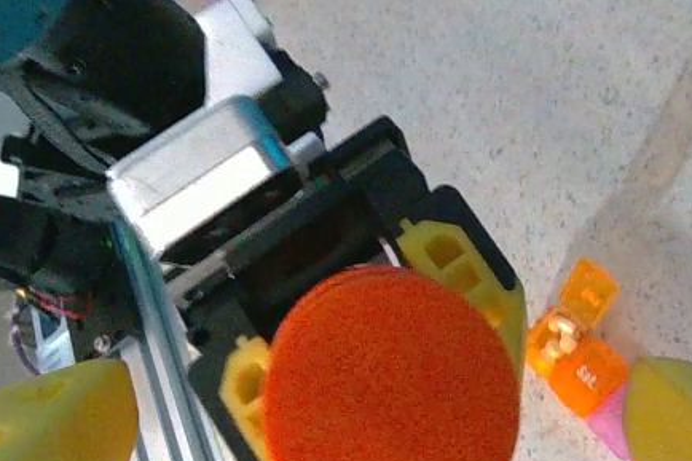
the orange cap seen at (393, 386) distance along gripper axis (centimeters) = 1.5
